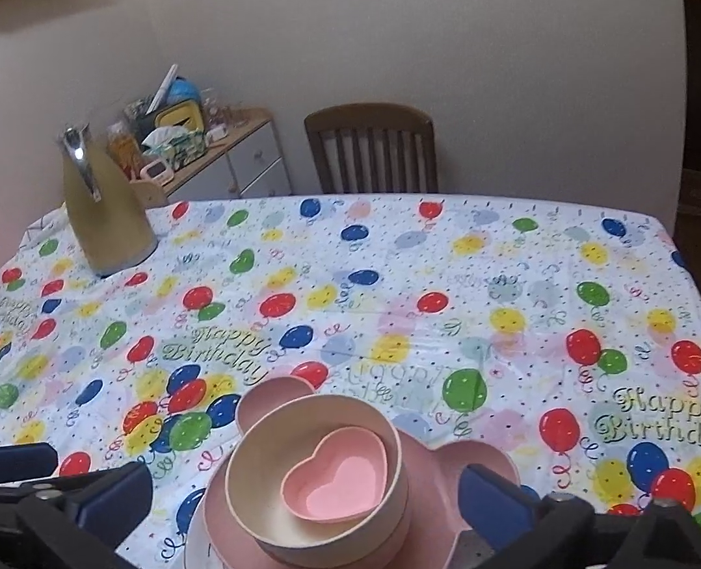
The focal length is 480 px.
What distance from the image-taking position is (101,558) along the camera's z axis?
57 millimetres

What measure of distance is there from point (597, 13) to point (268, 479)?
1329 mm

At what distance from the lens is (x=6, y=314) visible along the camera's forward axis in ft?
2.340

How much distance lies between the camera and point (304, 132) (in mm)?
1507

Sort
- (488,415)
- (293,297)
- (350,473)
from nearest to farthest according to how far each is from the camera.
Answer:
(350,473)
(488,415)
(293,297)

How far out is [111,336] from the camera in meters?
0.627

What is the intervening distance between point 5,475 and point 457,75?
136.3cm

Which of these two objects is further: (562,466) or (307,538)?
(562,466)

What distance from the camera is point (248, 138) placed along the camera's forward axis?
136.7 centimetres

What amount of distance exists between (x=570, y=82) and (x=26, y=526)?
141.9 cm

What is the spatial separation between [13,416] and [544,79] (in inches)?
55.13

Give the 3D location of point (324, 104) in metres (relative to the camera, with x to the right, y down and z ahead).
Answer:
(-0.072, -0.559, 1.428)

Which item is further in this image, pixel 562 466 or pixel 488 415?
pixel 488 415

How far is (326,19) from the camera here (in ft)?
4.145

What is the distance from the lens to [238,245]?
2.456 ft

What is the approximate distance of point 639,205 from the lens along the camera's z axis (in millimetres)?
1273

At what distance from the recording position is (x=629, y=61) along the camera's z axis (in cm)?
105.5

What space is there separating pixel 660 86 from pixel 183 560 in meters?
1.463

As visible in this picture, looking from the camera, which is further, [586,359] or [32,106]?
[32,106]

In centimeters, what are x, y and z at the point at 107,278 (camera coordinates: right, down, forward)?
(-42.0, -2.0, 77.0)

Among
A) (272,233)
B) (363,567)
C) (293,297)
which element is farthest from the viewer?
(272,233)

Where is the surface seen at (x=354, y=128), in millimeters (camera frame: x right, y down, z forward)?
(19, -475, 1425)

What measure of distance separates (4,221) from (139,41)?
0.764 m
